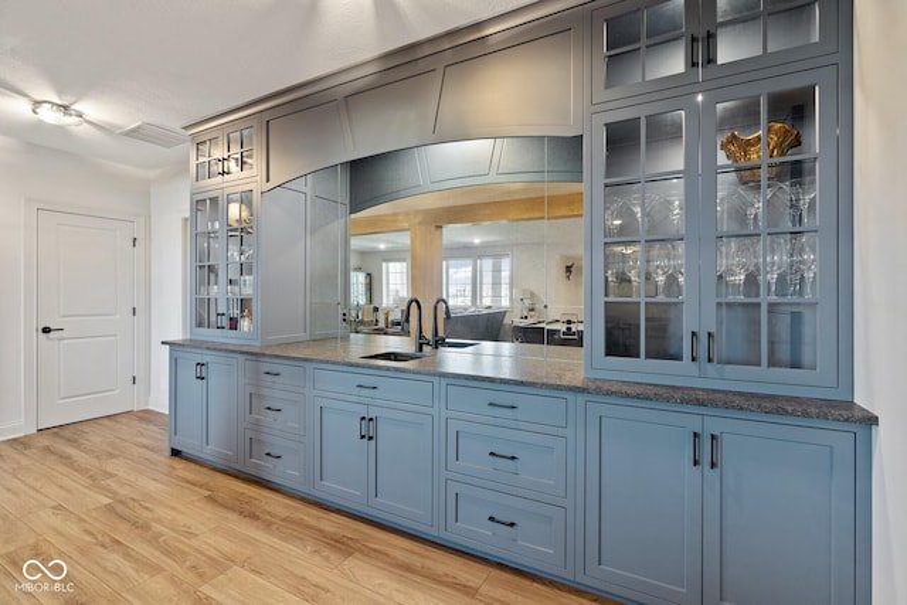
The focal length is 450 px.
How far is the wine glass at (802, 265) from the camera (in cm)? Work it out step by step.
Edge pixels: (806, 232), (804, 297)
True size ≈ 25.0 cm
Size in pixels = √((806 - 804)² + (297 - 232)²) = 65 px
Depth = focal length × true size / size in pixels = 450 × 25.0 / 65 = 173.1 cm
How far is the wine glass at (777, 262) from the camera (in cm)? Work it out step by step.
Edge pixels: (777, 235), (777, 296)
True size ≈ 24.4 cm
Size in pixels = 296 - 235 = 61 px
Depth = focal length × true size / size in pixels = 450 × 24.4 / 61 = 180.0 cm
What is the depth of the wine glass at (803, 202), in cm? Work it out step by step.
Edge pixels: (803, 178), (803, 226)
True size ≈ 18.6 cm
Size in pixels = 226 - 178 = 48 px
Depth = focal length × true size / size in pixels = 450 × 18.6 / 48 = 174.4 cm
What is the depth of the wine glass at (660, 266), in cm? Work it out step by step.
Edge pixels: (658, 242), (658, 297)
True size ≈ 24.3 cm
Size in pixels = 297 - 242 = 55 px
Depth = focal length × true size / size in pixels = 450 × 24.3 / 55 = 198.8 cm
